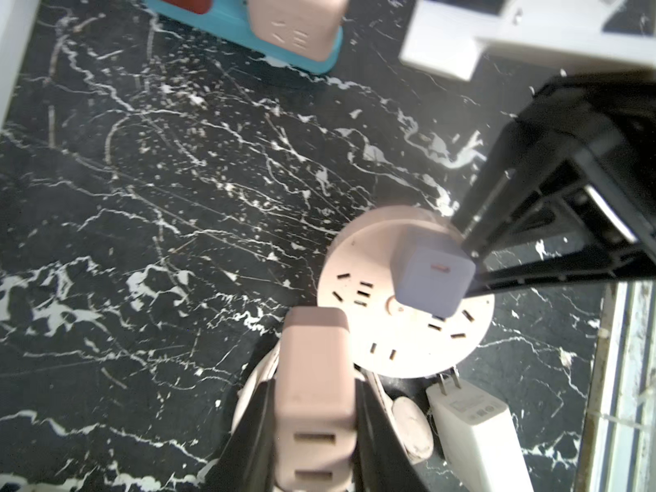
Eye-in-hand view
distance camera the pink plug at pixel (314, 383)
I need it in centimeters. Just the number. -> 8.2
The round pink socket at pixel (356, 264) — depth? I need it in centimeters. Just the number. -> 16.1
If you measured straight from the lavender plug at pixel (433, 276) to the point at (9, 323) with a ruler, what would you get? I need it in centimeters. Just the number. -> 25.3
